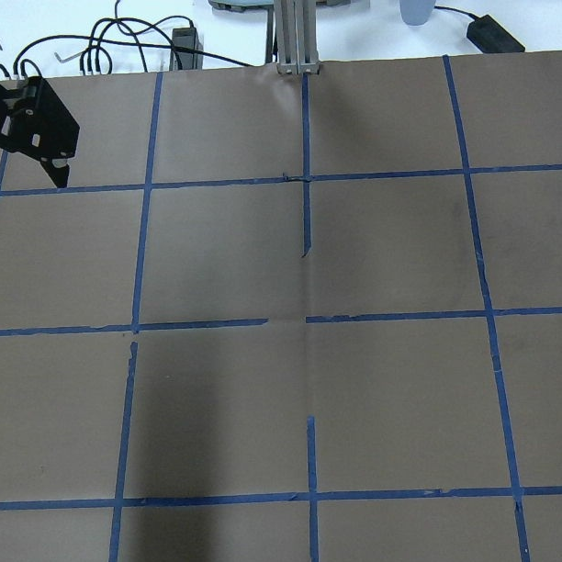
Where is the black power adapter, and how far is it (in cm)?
(483, 31), 117.2 cm
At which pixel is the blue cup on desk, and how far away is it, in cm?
(413, 12), 118.4 cm
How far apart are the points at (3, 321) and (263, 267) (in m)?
0.375
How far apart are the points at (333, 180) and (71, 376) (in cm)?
47.8
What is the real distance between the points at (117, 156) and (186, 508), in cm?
57.4
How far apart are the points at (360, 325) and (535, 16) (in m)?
0.761
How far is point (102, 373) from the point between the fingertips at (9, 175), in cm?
38.2
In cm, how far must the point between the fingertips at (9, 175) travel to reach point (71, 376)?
38.9
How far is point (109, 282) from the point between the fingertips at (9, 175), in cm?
39.7
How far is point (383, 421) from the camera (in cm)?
82.2
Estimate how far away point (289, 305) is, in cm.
89.8
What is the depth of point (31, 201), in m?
0.992
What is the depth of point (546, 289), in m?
0.881
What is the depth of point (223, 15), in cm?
123.8
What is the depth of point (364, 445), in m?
0.805
